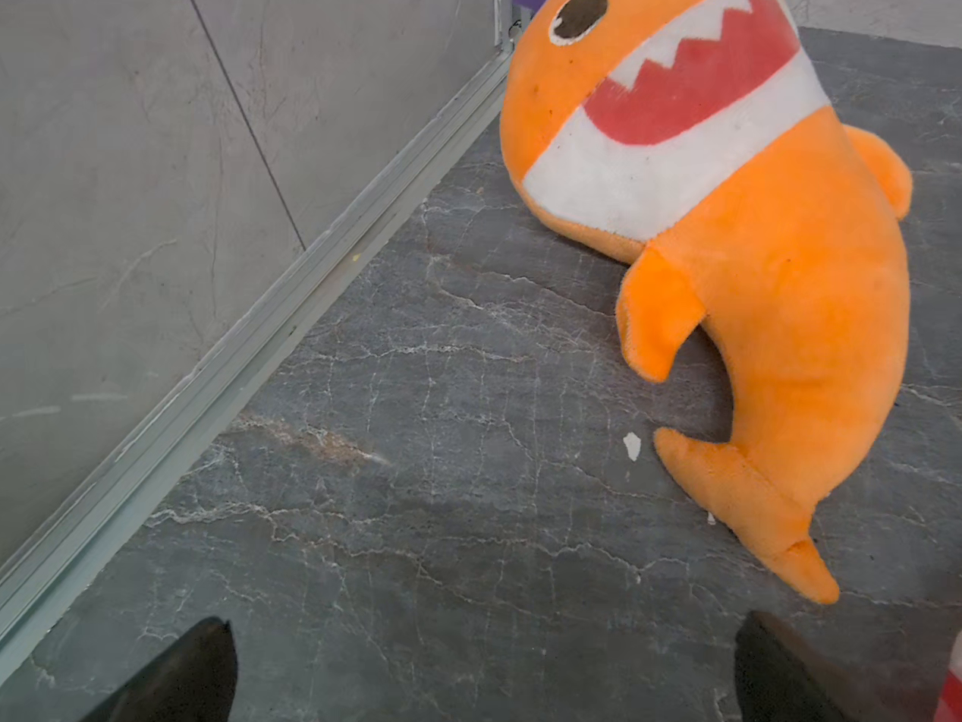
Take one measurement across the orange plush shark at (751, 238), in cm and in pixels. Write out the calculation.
Actual span ≈ 12.2 cm
Edges: (617, 310), (900, 159)
Apparent span = sqrt((900 - 617)^2 + (310 - 159)^2) = 321 px
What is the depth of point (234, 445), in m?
0.205
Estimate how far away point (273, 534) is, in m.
0.184
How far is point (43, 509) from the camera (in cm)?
24.4
